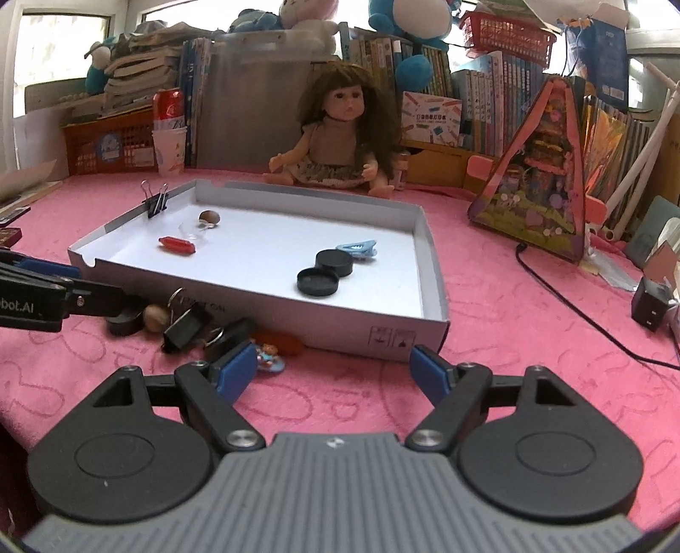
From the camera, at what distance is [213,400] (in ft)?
0.231

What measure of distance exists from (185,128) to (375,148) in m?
0.384

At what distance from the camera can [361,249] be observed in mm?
297

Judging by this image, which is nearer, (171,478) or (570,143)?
(171,478)

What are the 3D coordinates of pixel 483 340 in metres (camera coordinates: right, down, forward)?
(0.108, 0.051, 0.211)

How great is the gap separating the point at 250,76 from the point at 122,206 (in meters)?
0.368

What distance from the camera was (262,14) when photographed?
54.2 cm

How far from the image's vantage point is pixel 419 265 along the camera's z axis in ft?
0.965

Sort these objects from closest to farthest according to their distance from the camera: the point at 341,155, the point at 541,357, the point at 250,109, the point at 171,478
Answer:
the point at 171,478 → the point at 541,357 → the point at 341,155 → the point at 250,109

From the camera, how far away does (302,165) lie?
0.533 meters

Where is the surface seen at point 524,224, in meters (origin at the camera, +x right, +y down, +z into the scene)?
(0.266, -0.065, 0.387)

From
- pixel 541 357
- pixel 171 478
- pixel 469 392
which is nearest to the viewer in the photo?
pixel 171 478

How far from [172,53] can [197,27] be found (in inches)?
3.25

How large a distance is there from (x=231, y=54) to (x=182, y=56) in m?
0.114

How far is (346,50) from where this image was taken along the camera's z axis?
1.737 ft

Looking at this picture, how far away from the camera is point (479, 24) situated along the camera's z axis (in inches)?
18.15

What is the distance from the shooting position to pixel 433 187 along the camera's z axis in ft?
1.886

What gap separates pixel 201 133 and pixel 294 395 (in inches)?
24.30

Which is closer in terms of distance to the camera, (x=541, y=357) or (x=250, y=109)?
(x=541, y=357)

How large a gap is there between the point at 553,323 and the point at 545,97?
0.293 m

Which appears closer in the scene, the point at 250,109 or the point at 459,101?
the point at 459,101

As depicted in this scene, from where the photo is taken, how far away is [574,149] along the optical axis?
30.7 cm

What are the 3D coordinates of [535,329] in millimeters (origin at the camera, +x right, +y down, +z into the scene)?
(168, 49, 225)
